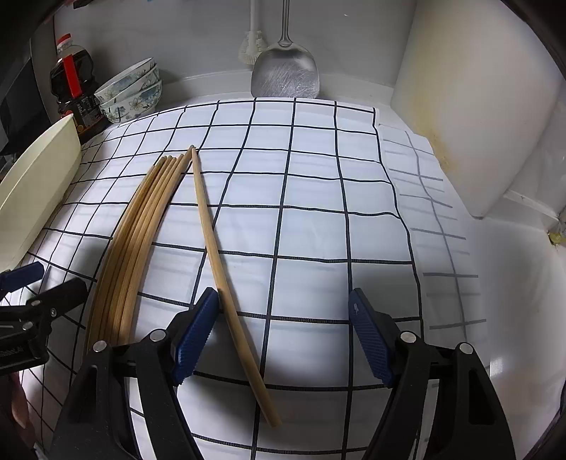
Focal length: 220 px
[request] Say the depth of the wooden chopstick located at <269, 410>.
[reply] 0.083m
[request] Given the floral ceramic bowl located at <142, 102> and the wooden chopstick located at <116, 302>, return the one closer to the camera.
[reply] The wooden chopstick
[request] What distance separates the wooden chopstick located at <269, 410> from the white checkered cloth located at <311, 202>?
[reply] 0.138m
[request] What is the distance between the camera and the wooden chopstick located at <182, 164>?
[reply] 0.184m
